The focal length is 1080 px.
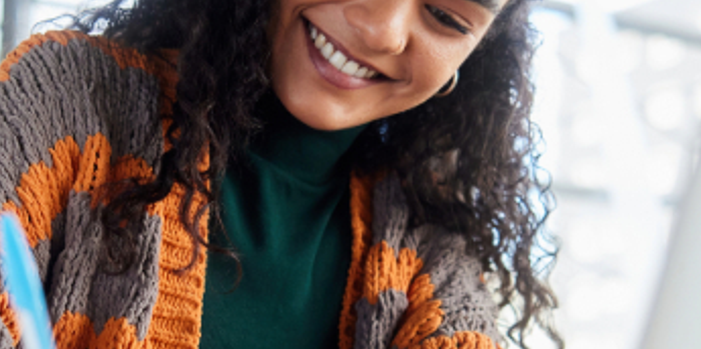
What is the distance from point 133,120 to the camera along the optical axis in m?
0.86

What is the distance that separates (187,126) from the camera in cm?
86

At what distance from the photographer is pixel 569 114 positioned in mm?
3775

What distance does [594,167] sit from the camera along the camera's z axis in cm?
337

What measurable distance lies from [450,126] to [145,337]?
39 cm

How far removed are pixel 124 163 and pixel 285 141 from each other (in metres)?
0.16

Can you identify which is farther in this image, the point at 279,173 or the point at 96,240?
the point at 279,173

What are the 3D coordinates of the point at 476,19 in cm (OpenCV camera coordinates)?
(10, -13, 88)

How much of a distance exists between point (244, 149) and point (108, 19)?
195 millimetres

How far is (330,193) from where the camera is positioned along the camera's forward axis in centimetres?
99

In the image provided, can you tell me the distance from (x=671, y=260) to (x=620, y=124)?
2.91 metres

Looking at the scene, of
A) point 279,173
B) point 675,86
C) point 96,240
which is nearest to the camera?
point 96,240

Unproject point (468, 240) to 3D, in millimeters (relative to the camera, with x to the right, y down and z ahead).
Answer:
(111, 62, 1023)

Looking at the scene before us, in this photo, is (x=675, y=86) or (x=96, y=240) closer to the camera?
(x=96, y=240)

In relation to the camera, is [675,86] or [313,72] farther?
[675,86]

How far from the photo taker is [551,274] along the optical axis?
115 cm

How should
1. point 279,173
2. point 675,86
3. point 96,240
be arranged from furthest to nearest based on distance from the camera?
point 675,86
point 279,173
point 96,240

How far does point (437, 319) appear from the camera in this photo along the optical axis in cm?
92

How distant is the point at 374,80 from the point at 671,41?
6.70 ft

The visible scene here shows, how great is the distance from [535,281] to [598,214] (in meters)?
2.54

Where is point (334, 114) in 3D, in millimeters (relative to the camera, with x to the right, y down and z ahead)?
(-14, -50, 900)

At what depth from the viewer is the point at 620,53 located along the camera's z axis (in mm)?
3053

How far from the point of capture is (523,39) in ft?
3.56
